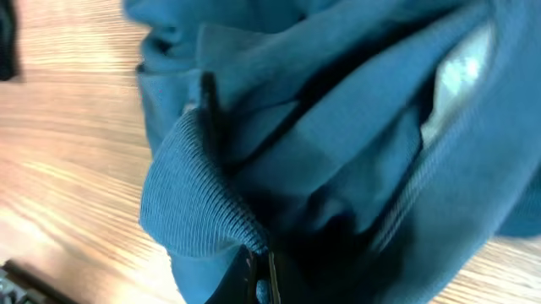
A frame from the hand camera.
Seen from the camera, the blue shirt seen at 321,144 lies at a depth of 16cm.
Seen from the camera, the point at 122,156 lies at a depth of 32cm.
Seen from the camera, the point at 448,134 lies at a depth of 14cm.
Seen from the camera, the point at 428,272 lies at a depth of 15cm.
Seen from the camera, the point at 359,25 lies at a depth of 16cm.
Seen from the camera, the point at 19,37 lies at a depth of 37cm.
